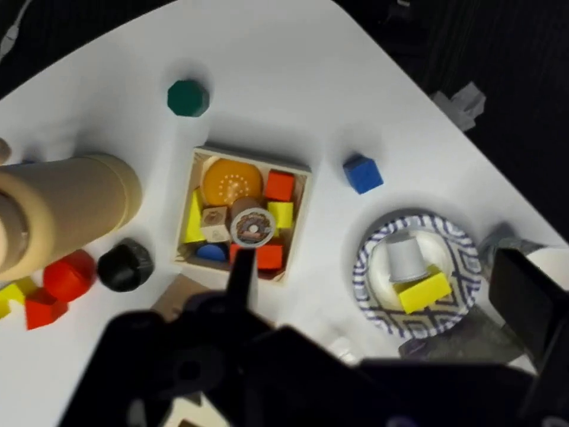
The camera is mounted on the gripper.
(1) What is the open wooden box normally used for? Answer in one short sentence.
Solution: It is normally used for holding and storing small items.
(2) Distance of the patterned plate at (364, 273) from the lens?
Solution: The depth of the patterned plate at (364, 273) is 0.519 m.
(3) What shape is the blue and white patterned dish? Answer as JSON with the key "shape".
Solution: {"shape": "round"}
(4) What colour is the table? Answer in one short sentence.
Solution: The table is white.
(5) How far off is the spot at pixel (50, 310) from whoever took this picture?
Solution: Measured from the camera, the spot at pixel (50, 310) is 0.525 m away.
